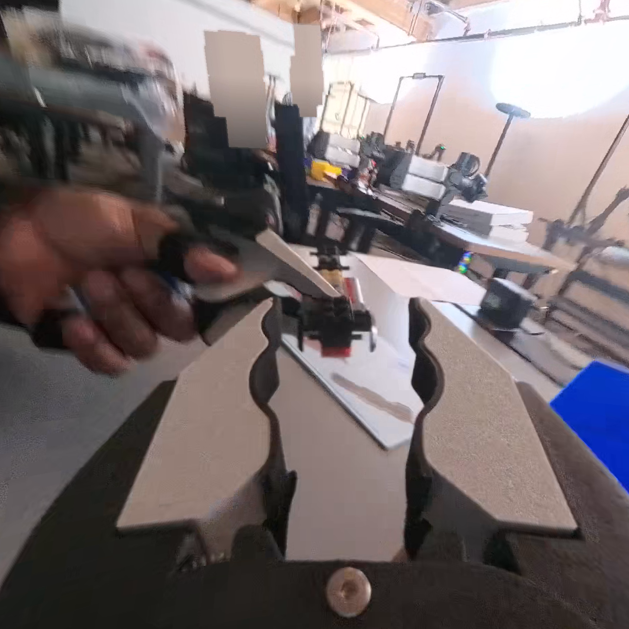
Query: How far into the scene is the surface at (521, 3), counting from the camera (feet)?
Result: From the viewpoint of this photo, the surface at (521, 3) is 14.3 ft away.
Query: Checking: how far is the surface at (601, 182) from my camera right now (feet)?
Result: The camera is separated from the surface at (601, 182) by 11.0 ft.
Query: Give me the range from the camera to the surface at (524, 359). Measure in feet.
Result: The camera depth at the surface at (524, 359) is 1.6 ft.
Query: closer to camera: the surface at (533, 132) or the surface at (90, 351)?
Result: From the camera's viewpoint, the closer of the surface at (533, 132) and the surface at (90, 351) is the surface at (90, 351).
